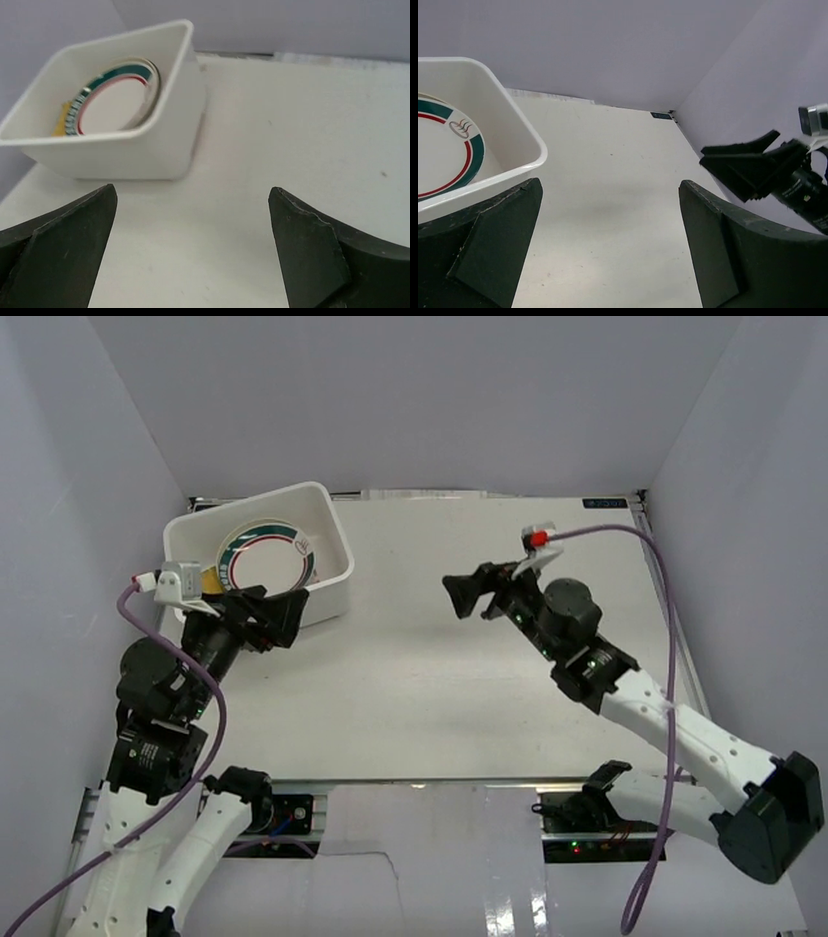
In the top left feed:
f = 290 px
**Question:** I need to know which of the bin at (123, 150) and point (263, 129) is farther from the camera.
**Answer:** point (263, 129)

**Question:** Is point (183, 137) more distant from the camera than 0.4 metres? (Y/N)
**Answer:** Y.

